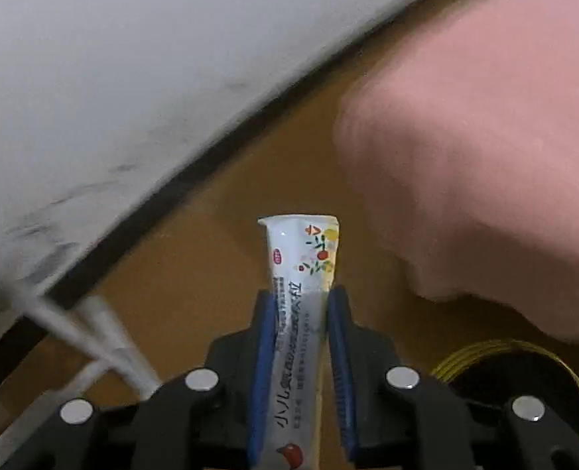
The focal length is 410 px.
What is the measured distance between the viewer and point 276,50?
3.495 ft

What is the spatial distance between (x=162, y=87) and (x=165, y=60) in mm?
65

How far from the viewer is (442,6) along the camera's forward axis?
4.631ft

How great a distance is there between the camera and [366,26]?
4.187 feet

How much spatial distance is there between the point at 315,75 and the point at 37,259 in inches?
38.43

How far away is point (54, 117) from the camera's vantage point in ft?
2.33

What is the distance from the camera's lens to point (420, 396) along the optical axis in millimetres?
74

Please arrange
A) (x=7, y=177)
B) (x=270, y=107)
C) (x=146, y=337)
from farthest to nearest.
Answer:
1. (x=270, y=107)
2. (x=146, y=337)
3. (x=7, y=177)

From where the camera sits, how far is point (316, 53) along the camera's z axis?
1.18 meters

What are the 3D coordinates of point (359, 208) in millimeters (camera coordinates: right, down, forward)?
(169, -63, 967)

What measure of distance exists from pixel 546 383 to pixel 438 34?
0.58 metres

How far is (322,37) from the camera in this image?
1161 millimetres

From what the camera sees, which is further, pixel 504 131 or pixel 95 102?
pixel 95 102

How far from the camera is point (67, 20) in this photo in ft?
2.02

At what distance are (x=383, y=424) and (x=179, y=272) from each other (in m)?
0.95

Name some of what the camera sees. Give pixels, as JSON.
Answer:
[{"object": "white sachet wrapper", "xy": [303, 300]}]

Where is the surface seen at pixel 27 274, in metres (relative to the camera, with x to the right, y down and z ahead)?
(-0.632, 0.106, 0.831)

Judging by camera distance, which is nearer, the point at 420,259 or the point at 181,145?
the point at 420,259
